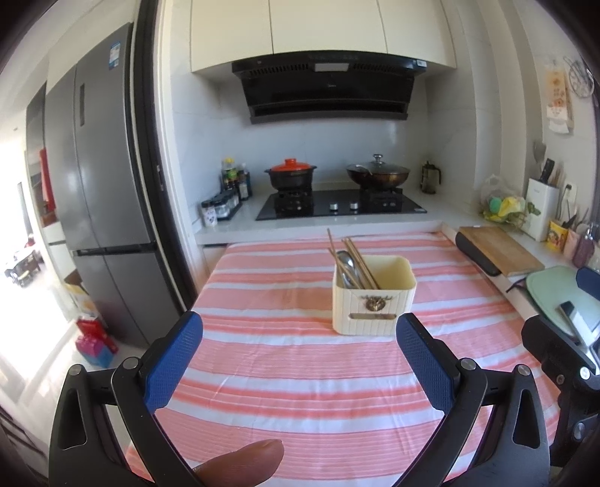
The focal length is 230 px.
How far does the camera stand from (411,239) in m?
0.81

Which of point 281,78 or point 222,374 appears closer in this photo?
point 222,374

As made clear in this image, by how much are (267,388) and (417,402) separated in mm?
268

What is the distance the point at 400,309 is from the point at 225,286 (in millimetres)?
473

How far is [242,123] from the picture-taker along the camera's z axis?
119.9 centimetres

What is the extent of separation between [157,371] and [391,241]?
0.85 meters

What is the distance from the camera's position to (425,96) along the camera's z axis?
105.3 centimetres

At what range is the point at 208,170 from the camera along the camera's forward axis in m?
1.04

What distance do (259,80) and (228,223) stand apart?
0.73 m

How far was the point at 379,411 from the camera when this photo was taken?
29.3cm

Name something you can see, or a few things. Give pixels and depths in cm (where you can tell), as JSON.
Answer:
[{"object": "wooden cutting board", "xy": [501, 249]}, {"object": "pink-and-white striped cloth", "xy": [300, 374], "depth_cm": 38.3}, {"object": "cream utensil holder", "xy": [373, 299], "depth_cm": 40.1}, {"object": "lidded wok", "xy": [377, 174], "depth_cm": 92.7}, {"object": "red-lidded pot", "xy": [291, 174], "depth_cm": 100.5}, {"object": "grey fridge", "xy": [101, 187]}]

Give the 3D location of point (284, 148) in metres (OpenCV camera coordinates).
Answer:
(-0.077, -0.582, 1.271)

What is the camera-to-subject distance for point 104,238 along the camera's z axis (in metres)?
0.86

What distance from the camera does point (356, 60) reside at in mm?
732

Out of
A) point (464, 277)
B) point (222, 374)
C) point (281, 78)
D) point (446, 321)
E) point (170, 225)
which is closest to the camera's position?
point (222, 374)

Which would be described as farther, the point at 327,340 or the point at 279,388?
the point at 327,340

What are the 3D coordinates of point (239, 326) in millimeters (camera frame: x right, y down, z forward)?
(-136, 180, 502)

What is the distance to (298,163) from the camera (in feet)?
3.48
